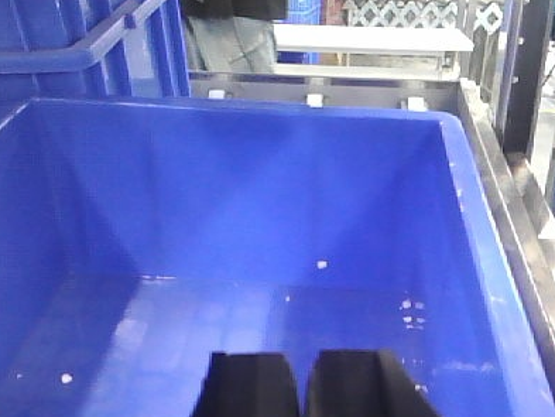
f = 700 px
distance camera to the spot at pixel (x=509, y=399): 28.0 centimeters.
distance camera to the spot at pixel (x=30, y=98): 56.6 centimeters.
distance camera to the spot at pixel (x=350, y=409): 9.6 centimeters.
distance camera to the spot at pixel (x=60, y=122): 57.0 centimeters.
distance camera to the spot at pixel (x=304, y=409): 10.1 centimeters.
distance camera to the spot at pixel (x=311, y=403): 10.2 centimeters.
